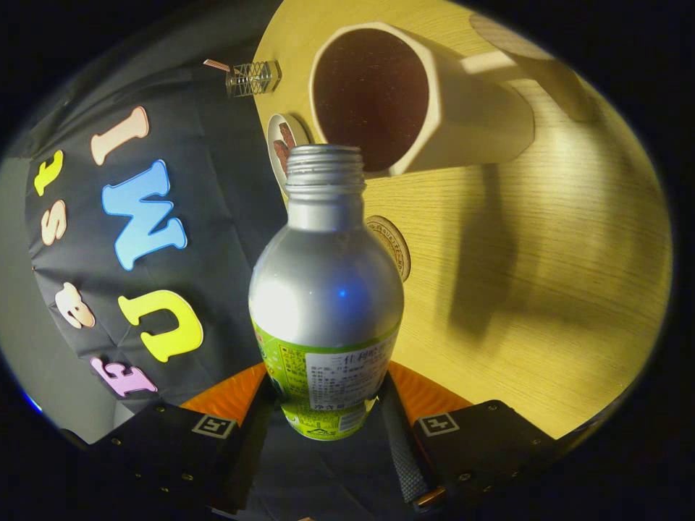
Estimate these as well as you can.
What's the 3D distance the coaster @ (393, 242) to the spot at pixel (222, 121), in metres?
They're about 0.744 metres apart.

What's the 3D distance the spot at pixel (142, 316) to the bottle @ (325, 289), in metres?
They're about 0.917 metres apart.

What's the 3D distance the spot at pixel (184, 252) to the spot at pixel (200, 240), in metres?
They're about 0.070 metres apart.

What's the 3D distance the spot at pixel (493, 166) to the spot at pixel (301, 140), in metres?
They're about 0.320 metres apart.

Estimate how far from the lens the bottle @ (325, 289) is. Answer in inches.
Approximately 2.9 inches.

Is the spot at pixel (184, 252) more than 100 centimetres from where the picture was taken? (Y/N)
N.

